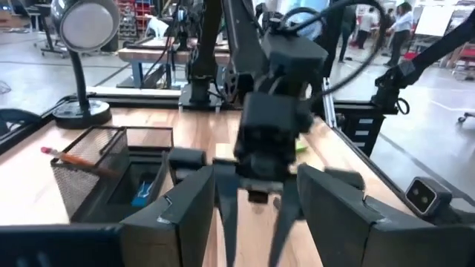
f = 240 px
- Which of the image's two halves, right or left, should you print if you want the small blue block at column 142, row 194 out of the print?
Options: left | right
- right
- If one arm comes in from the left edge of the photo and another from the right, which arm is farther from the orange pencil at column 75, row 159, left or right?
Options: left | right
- right
